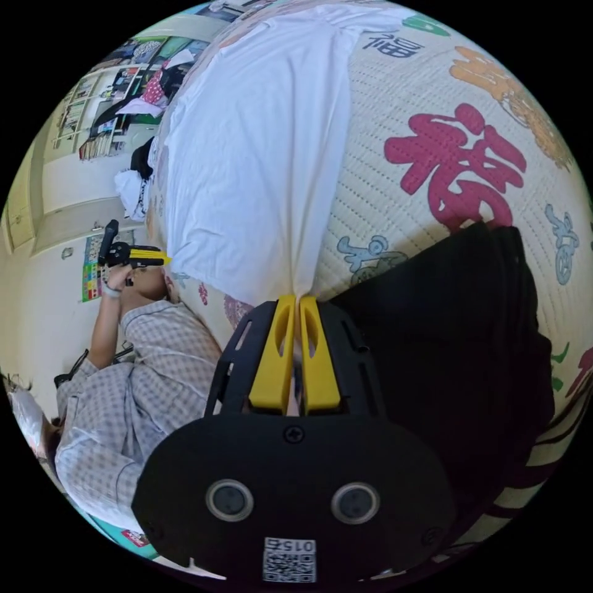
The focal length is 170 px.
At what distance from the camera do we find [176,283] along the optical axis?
0.453 meters

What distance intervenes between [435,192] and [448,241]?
0.039 m

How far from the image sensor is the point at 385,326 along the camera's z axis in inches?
5.40

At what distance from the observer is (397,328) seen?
0.131m

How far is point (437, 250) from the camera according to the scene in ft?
0.320

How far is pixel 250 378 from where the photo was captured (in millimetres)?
67

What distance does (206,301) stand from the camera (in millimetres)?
343

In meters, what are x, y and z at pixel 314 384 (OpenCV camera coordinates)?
(0.007, 0.034, 0.066)

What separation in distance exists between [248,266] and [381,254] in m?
0.159

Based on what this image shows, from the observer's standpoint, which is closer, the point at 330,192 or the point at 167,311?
the point at 330,192

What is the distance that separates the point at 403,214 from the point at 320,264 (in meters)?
0.086

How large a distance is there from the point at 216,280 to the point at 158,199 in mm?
537

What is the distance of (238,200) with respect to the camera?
0.634 ft

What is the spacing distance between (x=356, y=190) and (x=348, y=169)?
2.2cm

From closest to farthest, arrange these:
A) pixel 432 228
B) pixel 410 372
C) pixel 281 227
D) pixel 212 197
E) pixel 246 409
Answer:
pixel 246 409 < pixel 432 228 < pixel 410 372 < pixel 281 227 < pixel 212 197

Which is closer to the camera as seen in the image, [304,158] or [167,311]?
[304,158]

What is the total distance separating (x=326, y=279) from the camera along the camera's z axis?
164 millimetres

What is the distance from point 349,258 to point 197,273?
28.5 cm

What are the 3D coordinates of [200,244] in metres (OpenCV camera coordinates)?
(-0.170, -0.101, 0.268)

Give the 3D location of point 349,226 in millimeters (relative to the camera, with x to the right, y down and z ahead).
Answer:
(45, -64, 136)

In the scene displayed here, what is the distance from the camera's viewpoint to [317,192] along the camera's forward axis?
0.138 metres

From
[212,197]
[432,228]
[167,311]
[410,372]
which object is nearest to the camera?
[432,228]

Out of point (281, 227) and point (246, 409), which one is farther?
point (281, 227)
